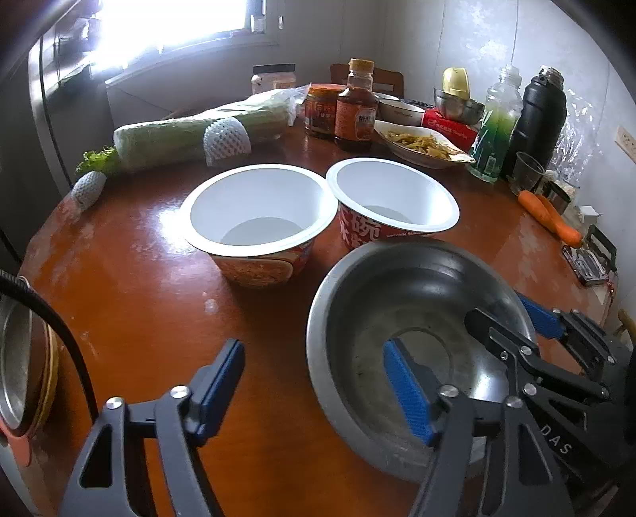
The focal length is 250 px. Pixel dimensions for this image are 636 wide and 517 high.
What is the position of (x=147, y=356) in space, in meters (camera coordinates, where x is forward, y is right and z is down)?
(0.134, -0.118, 0.054)

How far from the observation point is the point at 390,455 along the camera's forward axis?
0.245ft

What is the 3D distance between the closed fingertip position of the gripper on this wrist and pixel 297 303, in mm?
45

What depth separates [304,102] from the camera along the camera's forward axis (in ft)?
1.12

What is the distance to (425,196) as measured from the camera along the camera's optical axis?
19.9cm

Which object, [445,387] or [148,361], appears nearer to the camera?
[445,387]

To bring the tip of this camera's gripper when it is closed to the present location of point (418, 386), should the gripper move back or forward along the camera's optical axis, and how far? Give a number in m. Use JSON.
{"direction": "back", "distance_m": 0.053}

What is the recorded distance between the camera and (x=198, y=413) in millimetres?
65

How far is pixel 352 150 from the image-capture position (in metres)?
0.34

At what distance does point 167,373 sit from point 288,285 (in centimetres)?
10.8

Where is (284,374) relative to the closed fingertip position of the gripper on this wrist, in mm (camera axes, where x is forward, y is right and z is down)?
(7, -19, 23)

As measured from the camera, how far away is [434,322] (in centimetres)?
15.9

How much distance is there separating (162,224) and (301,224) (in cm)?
15.3

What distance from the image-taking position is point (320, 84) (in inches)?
13.27

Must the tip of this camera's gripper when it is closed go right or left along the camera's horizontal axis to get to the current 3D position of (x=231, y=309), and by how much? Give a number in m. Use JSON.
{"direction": "left", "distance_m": 0.059}

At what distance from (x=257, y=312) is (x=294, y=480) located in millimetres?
111

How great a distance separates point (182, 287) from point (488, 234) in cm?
32.6

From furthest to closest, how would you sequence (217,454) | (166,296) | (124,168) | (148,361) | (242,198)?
(124,168) → (242,198) → (166,296) → (148,361) → (217,454)

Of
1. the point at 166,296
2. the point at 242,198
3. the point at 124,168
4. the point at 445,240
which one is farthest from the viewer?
the point at 124,168

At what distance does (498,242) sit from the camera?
0.23 metres

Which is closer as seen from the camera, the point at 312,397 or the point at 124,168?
the point at 312,397

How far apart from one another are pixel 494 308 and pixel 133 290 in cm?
28.2

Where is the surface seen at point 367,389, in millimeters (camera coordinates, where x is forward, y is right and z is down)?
(130, 30, 65)

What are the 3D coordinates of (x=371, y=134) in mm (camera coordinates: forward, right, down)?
(322, 84, -221)

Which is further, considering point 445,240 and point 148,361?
point 445,240

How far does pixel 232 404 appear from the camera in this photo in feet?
0.41

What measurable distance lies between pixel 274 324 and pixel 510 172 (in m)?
0.50
